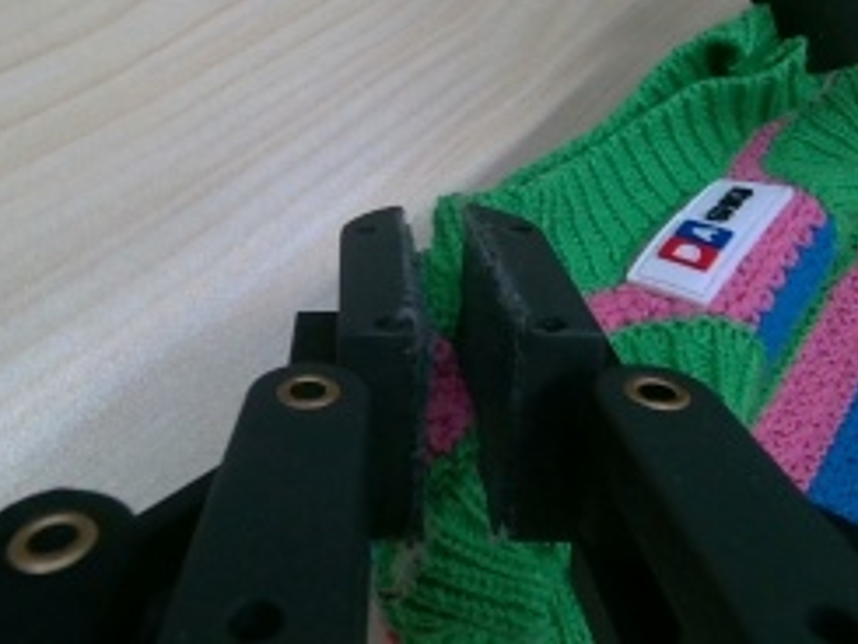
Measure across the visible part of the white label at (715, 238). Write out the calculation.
Real size ≈ 1.2 cm
Endpoints: (681, 211), (741, 259)
Size in the image = √((741 − 681)² + (259 − 211)²) = 77 px
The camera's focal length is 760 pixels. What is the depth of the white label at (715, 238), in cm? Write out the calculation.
Distance from the camera = focal length × real size / size in the image = 760 × 1.2 / 77 = 11.8 cm
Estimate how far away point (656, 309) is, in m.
0.104
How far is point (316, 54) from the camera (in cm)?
19.2
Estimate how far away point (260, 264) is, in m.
0.157
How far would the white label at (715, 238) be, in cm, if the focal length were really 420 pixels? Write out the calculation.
Distance from the camera = focal length × real size / size in the image = 420 × 1.2 / 77 = 6.5 cm
